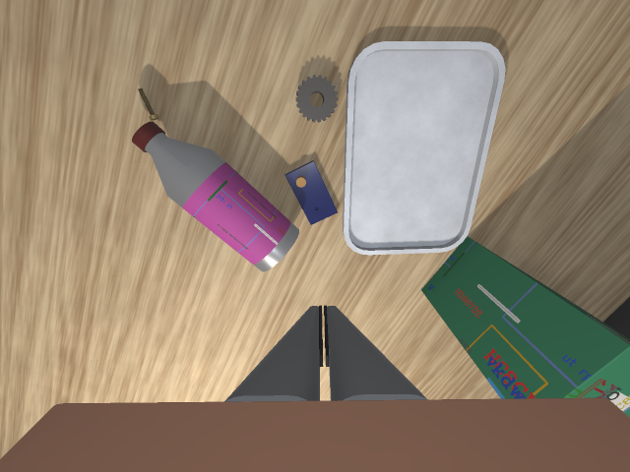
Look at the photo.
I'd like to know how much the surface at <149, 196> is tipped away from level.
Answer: ~0°
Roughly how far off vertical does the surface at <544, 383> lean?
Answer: ~0°
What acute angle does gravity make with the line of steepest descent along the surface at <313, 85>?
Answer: ~90°
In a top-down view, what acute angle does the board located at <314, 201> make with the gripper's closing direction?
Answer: ~66°
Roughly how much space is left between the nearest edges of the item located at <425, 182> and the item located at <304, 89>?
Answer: ~0.011m
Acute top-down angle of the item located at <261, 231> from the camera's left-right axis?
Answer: ~46°
